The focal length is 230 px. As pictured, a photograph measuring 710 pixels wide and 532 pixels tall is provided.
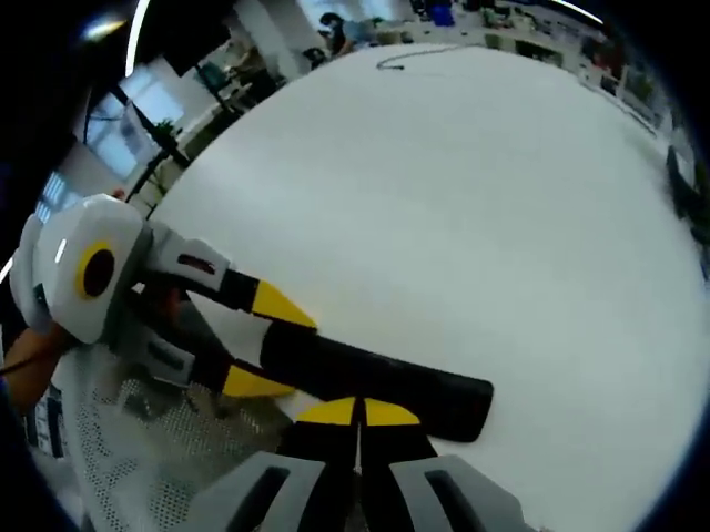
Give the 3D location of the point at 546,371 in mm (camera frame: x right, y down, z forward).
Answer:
(122, 57, 108)

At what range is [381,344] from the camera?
0.499ft

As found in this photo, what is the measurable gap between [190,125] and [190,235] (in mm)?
2172

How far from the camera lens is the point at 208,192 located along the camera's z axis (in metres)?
0.356

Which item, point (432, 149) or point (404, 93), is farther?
point (404, 93)

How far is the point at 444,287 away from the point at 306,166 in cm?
22.7

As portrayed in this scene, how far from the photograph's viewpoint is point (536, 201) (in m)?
0.155

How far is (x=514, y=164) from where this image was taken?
0.177 metres

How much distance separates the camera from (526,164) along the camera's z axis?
0.173 meters

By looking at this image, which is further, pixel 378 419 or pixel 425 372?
pixel 425 372

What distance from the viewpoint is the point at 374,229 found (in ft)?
0.632

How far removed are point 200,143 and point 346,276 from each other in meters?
2.251

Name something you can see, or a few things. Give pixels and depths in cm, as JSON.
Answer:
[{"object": "table", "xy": [466, 222], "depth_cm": 16.9}]

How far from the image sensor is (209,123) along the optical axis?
139.2cm

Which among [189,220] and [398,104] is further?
[189,220]

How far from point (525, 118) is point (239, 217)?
0.422 m

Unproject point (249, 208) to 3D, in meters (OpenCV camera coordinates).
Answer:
(-0.141, -0.098, 0.270)

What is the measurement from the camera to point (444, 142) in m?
0.216
